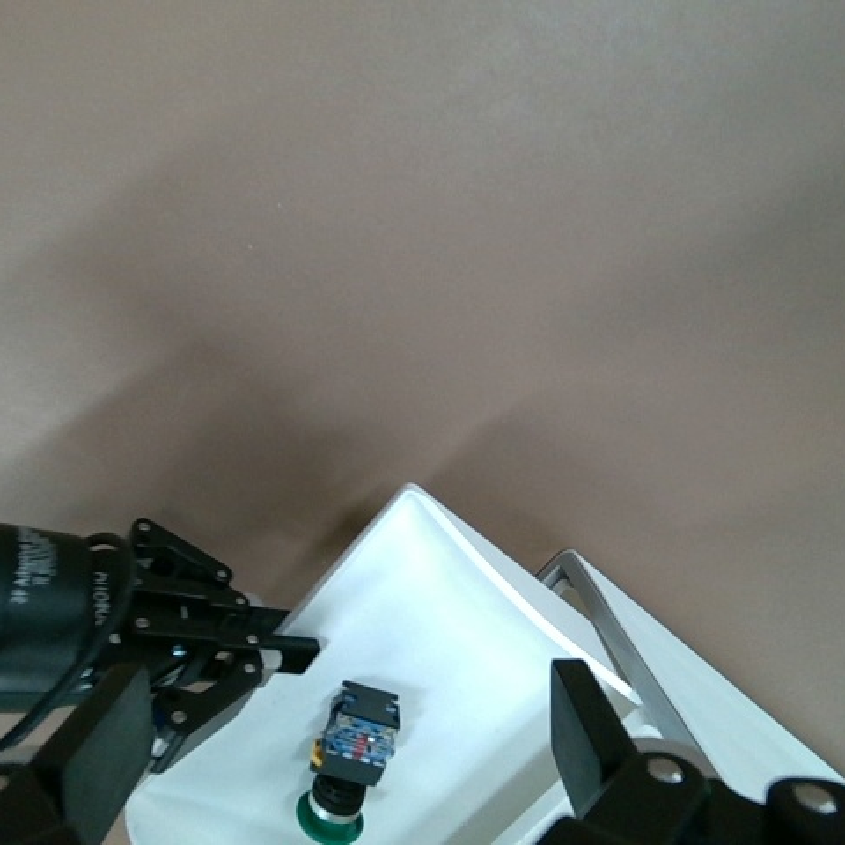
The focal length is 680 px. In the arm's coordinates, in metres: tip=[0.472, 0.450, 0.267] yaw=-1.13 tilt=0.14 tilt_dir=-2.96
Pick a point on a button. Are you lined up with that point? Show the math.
Button: pixel (352, 756)
Where the gripper would land: (388, 416)
Offset right in the picture ≈ -0.017 m
Offset up in the picture ≈ -0.157 m
Picture right, in the arm's axes = (cos(yaw), sin(yaw)) = (cos(-1.13), sin(-1.13)) = (0.427, -0.904)
Picture up, in the arm's axes = (-sin(yaw), cos(yaw)) = (0.904, 0.427)
Move = offset right × picture right + offset up × picture up = -0.017 × (0.427, -0.904) + (-0.157) × (0.904, 0.427) = (-0.149, -0.052) m
Target = tip + move = (0.472, 0.450) + (-0.149, -0.052) = (0.323, 0.398) m
Distance to move = √((-0.149)² + (-0.052)²) = 0.158 m
Lined up (within 0.02 m)? 0.158 ≥ 0.02, so no
